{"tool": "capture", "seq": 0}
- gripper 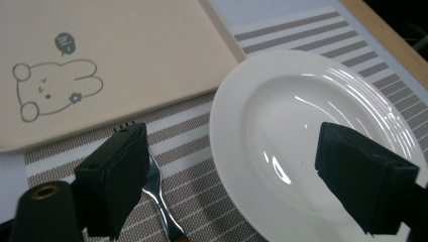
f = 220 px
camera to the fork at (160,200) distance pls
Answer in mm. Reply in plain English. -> That's 184 millimeters.
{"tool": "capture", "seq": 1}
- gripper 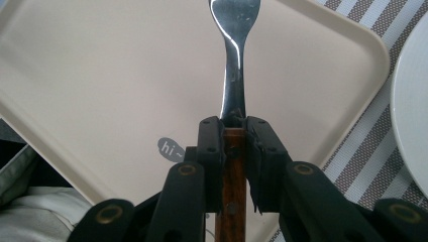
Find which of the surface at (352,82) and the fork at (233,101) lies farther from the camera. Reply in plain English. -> That's the surface at (352,82).
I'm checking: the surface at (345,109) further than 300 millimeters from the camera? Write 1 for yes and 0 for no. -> 0
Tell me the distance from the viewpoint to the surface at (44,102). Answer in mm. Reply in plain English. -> 247 millimeters or so.
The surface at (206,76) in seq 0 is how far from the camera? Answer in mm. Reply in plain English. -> 251 millimeters.
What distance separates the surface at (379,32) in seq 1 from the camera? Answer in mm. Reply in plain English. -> It's 189 millimeters away.
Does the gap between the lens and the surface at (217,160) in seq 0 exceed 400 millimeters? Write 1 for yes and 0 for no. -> 0
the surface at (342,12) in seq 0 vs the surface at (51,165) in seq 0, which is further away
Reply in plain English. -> My answer is the surface at (342,12) in seq 0.
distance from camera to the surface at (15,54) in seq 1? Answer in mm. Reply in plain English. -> Roughly 262 millimeters from the viewpoint.
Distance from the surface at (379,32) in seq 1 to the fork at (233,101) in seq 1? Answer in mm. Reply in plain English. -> They're about 177 millimeters apart.
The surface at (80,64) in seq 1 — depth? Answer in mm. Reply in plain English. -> 243 millimeters from the camera.
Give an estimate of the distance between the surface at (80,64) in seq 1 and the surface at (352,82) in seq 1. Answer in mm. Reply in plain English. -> Best guess: 276 millimeters.
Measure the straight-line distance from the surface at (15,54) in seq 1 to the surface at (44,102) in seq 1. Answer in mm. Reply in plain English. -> Estimated: 76 millimeters.
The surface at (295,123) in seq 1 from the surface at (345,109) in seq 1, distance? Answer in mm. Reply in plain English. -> Approximately 43 millimeters.
